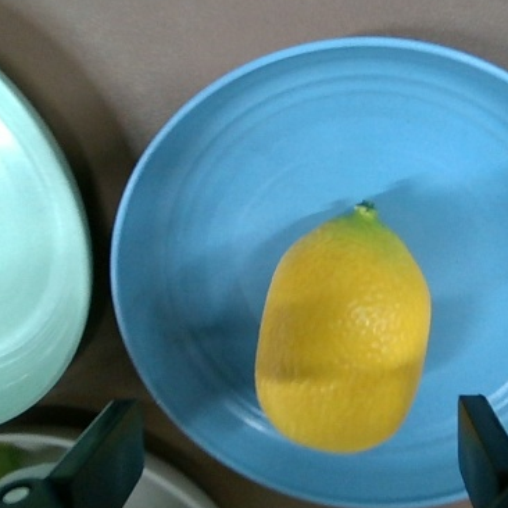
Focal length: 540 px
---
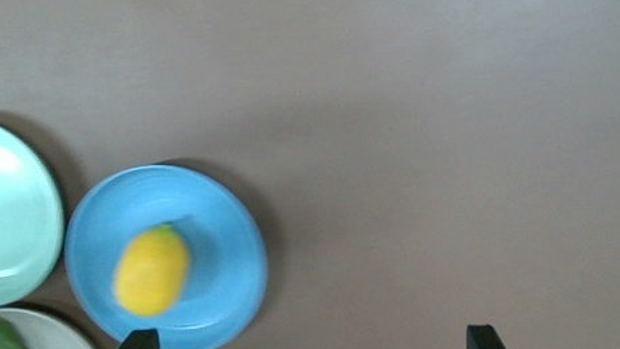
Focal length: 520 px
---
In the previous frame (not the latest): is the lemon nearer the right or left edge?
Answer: Right
